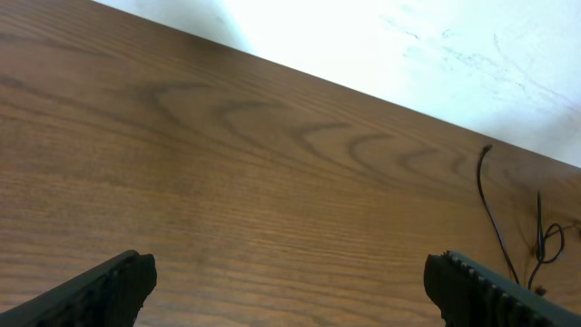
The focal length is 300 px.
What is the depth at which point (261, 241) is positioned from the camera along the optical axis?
362mm

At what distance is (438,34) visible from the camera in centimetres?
36.3

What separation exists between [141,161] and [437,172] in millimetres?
478

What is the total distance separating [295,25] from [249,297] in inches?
13.01

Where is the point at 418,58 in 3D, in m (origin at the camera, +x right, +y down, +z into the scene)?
(0.176, -0.146, 0.408)

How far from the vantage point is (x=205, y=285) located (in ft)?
1.06

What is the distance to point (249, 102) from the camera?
401 millimetres

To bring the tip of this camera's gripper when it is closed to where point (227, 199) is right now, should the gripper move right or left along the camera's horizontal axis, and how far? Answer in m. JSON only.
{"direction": "left", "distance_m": 0.078}

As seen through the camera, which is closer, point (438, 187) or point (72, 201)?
point (72, 201)

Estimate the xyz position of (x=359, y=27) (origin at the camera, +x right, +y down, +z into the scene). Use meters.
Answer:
(0.082, -0.167, 0.361)

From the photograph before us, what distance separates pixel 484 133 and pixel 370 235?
387mm

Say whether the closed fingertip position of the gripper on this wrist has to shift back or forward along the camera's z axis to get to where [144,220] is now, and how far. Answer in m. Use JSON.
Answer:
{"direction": "forward", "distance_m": 0.217}

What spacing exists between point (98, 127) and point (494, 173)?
69.8cm

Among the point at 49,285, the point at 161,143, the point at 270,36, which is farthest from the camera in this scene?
the point at 270,36

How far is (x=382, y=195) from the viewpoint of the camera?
46.4cm

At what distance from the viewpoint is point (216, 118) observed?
375 mm

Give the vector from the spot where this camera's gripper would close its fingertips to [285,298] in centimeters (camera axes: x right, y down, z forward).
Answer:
(-0.8, 13.0, 26.3)

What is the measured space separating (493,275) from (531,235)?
28.10 inches

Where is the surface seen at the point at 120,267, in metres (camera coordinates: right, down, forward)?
(-0.048, 0.029, 0.082)

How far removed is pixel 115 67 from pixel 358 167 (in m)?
0.35

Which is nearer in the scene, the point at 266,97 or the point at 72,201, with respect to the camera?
the point at 72,201

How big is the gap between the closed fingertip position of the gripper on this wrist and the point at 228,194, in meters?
0.27

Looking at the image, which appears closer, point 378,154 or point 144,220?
point 144,220

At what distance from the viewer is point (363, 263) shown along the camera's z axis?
418mm

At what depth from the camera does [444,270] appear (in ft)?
0.30

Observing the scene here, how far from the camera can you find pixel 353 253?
0.41 meters

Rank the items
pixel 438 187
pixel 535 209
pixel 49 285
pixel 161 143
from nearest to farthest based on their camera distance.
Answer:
1. pixel 49 285
2. pixel 161 143
3. pixel 438 187
4. pixel 535 209
